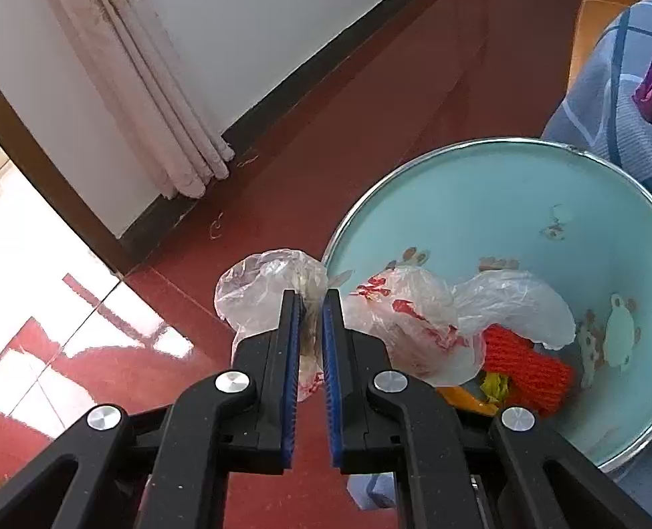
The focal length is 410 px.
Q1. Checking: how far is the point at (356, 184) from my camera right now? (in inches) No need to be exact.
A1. 45 inches.

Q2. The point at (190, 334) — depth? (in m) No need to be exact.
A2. 0.98 meters.

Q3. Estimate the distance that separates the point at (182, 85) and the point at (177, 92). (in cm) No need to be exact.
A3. 4 centimeters.

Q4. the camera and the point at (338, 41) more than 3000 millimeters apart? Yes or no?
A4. No.

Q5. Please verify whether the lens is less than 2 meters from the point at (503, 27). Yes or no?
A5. Yes.

